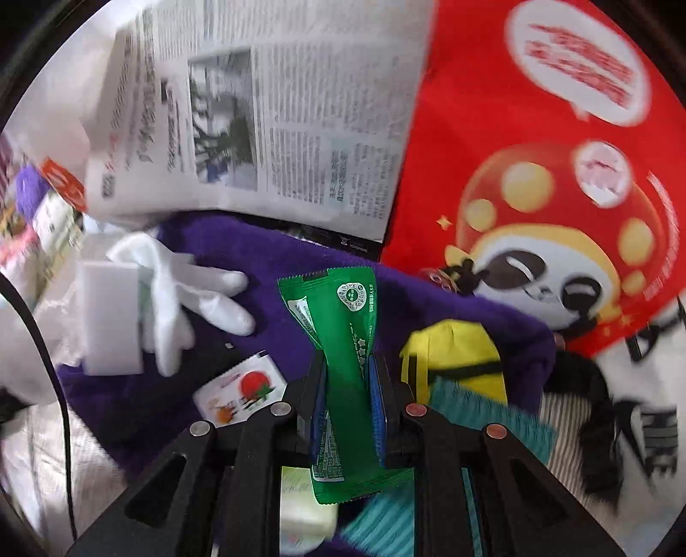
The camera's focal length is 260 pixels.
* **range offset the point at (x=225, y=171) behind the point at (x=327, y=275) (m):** 0.025
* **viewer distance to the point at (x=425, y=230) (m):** 0.155
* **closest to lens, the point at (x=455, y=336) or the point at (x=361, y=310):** point at (x=361, y=310)
